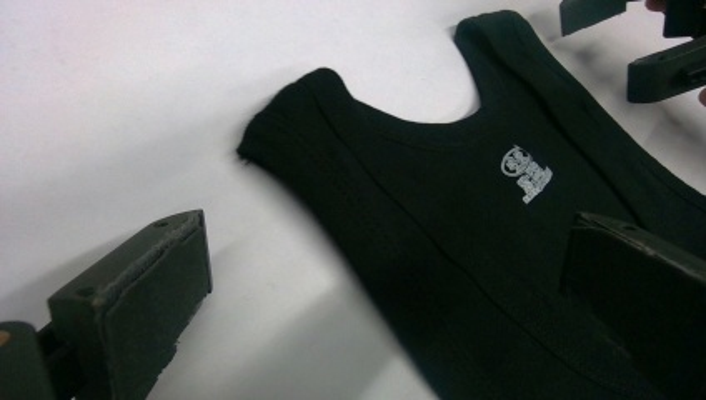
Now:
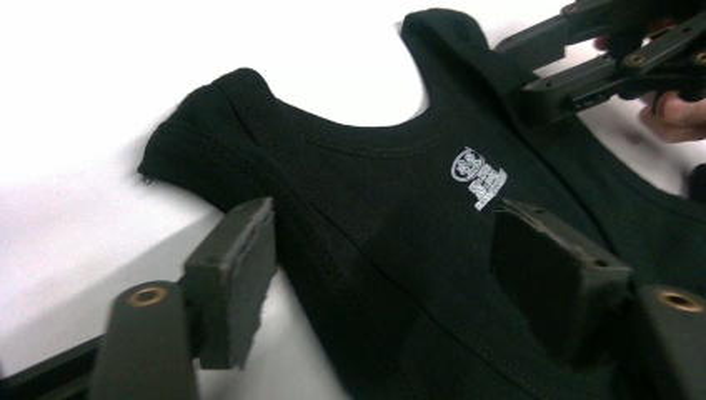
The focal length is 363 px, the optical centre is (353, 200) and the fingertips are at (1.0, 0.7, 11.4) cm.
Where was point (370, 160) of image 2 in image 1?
[430, 153]
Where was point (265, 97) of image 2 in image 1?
[343, 94]
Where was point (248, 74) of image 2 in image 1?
[328, 74]
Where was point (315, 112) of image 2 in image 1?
[382, 109]
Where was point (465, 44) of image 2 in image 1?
[514, 48]
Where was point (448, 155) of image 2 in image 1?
[499, 152]
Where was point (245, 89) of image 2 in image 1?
[326, 87]
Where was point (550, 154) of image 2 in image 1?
[595, 154]
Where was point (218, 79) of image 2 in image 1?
[303, 77]
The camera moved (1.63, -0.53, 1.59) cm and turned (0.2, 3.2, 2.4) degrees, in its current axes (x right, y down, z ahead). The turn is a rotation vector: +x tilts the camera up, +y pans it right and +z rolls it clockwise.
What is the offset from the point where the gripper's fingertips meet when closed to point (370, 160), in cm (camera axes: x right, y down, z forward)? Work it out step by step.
Match in image 1: (430, 153)
Lens distortion: small
With the camera's turn undone = (430, 153) rotated by (-0.2, -3.2, -2.4) degrees = (407, 152)
Shift in x = 407 − 370 = 37 px
Pixels from centre = 407 − 353 = 54 px
Depth = (focal length × move right − pixels from centre × move ahead) ÷ shift = (363 × 1.63 − 54 × 1.59) ÷ 37 = (591.69 − 85.86) ÷ 37 = 505.83 ÷ 37 = 13.7 cm
Right of the camera = (x − centre x) × depth ÷ focal length = (370 − 353) × 13.7 ÷ 363 = 0.6 cm
Down from the camera = (y − centre y) × depth ÷ focal length = (160 − 200) × 13.7 ÷ 363 = -1.5 cm
Offset = (right, down, depth) − fingertips = (0.6, -1.5, 13.7) − (1.0, 0.7, 11.4) = (-0.4, -2.2, 2.3) cm
Between the fingers? no
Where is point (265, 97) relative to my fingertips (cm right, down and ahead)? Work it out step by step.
Match in image 1: (343, 94)
Lens distortion: small
With the camera's turn undone = (343, 94) rotated by (-0.2, -3.2, -2.4) degrees = (318, 96)
Shift in x = 318 − 265 = 53 px
Pixels from centre = 318 − 353 = -35 px
Depth = (focal length × move right − pixels from centre × move ahead) ÷ shift = (363 × 1.63 − (-35) × 1.59) ÷ 53 = (591.69 − (-55.65)) ÷ 53 = 647.34 ÷ 53 = 12.2 cm
Right of the camera = (x − centre x) × depth ÷ focal length = (265 − 353) × 12.2 ÷ 363 = -3.0 cm
Down from the camera = (y − centre y) × depth ÷ focal length = (97 − 200) × 12.2 ÷ 363 = -3.5 cm
Offset = (right, down, depth) − fingertips = (-3.0, -3.5, 12.2) − (1.0, 0.7, 11.4) = (-4.0, -4.2, 0.8) cm
Between the fingers? no
